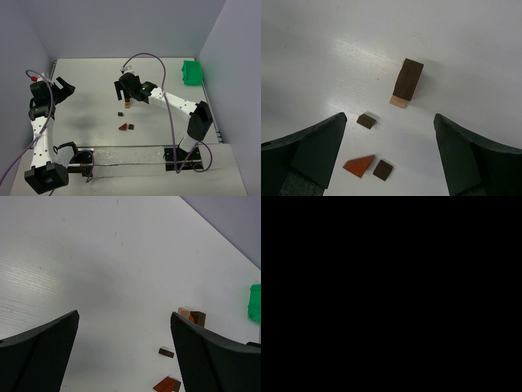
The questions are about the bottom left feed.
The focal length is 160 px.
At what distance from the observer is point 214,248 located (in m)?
0.61

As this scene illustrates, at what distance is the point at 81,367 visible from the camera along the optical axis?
0.34 m

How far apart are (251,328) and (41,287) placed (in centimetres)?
85.3

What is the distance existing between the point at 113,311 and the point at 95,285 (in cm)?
7.4

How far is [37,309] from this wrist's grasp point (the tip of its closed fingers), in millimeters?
230

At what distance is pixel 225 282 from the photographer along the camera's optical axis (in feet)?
2.09

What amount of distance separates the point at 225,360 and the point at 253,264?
92.5 centimetres

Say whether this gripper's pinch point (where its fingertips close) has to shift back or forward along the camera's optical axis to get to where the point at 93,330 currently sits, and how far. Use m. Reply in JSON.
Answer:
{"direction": "forward", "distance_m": 0.206}

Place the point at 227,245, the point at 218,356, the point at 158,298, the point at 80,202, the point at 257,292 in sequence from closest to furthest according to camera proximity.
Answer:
1. the point at 218,356
2. the point at 80,202
3. the point at 158,298
4. the point at 227,245
5. the point at 257,292

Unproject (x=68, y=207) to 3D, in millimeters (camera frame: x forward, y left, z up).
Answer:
(346, 134, 191)

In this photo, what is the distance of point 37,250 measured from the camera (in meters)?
0.31

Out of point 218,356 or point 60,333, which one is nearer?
point 218,356

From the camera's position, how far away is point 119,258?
15.75 inches

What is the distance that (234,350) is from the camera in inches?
2.42

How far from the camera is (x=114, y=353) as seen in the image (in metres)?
0.38

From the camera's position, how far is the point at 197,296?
54.3cm

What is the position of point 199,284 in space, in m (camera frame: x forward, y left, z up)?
(0.553, -0.242, 0.037)

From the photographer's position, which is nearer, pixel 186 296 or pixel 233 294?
pixel 186 296

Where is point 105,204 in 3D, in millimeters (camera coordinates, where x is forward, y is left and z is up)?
(391, 60, 224)

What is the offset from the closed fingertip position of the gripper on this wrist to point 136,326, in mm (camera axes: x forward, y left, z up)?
(262, -22, -64)

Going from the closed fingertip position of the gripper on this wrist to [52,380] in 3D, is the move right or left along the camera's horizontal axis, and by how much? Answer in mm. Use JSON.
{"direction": "left", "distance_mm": 44}

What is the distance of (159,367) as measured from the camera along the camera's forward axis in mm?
441

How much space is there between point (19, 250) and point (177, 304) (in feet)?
1.38

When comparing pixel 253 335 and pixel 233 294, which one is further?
pixel 253 335

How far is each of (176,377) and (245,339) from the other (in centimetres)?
43.0

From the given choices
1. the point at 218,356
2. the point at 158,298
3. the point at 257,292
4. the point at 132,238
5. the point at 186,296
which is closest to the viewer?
the point at 218,356

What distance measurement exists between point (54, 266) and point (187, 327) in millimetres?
302
